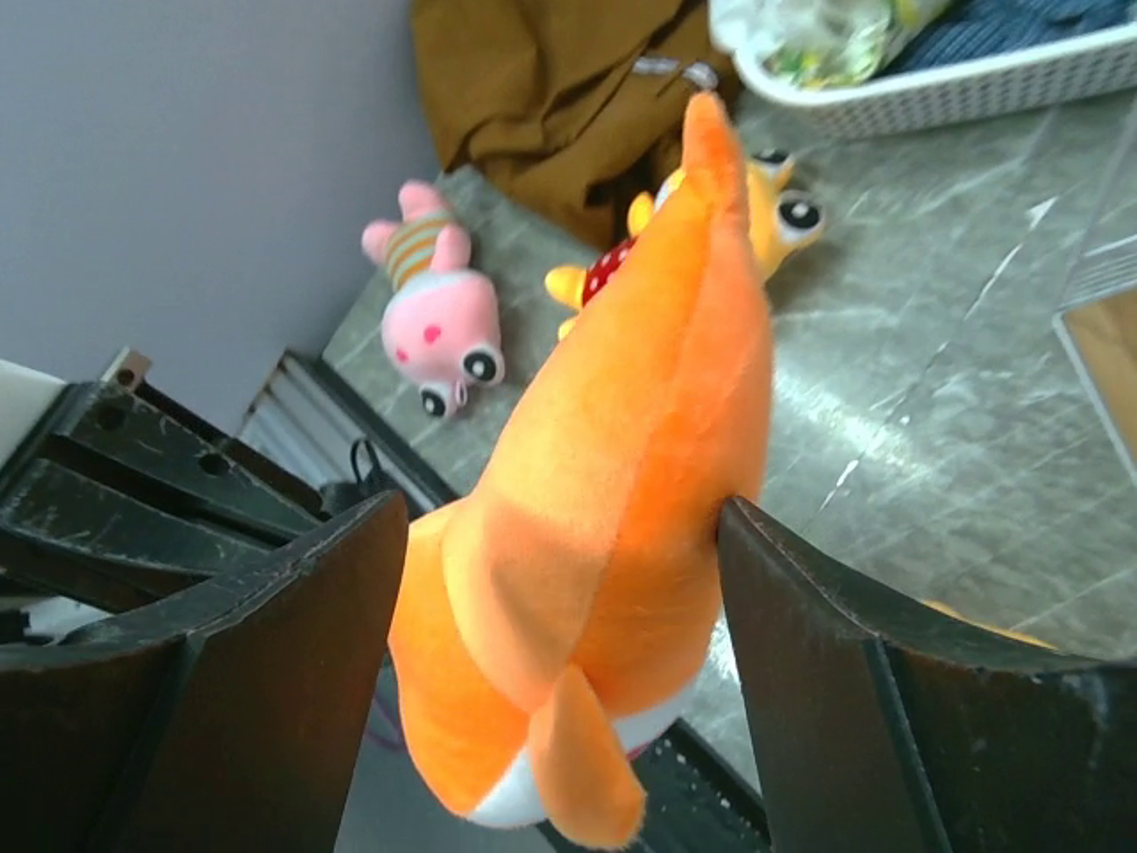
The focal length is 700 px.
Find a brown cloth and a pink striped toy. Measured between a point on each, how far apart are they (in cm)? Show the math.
Brown cloth: pixel (535, 98), depth ≈ 59.8 cm
Pink striped toy: pixel (439, 329), depth ≈ 56.8 cm
Gap in the image plane ≈ 21.7 cm
Depth gap = 59.8 − 56.8 = 3.0 cm
Distance = √(gap in the image plane² + depth gap²) = √(21.7² + 3.0²) = 21.9 cm
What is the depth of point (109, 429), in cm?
22.0
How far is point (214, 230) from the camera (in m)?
0.634
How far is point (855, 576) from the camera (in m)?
0.097
